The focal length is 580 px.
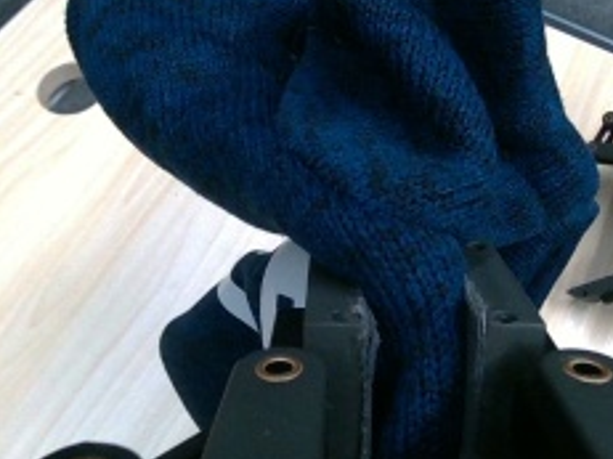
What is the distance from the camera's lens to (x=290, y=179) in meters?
0.094

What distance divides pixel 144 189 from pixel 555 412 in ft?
1.239

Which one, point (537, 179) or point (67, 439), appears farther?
point (67, 439)

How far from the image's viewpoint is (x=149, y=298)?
377 millimetres

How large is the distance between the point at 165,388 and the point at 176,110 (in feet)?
0.917

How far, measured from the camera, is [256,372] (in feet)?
0.232

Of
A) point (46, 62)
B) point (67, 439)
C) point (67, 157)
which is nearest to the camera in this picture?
point (67, 439)

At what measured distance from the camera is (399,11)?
89 mm

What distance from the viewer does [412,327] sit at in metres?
0.084

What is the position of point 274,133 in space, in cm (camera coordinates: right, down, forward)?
(-0.5, -1.6, 9.7)

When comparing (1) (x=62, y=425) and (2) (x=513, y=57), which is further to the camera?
(1) (x=62, y=425)

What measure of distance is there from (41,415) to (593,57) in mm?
476

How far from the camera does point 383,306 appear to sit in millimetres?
86

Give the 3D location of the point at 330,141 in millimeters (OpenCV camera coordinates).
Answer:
(4, -14, 92)

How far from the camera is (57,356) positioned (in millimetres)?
362

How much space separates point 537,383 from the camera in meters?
0.070

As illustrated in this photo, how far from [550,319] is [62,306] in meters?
0.314
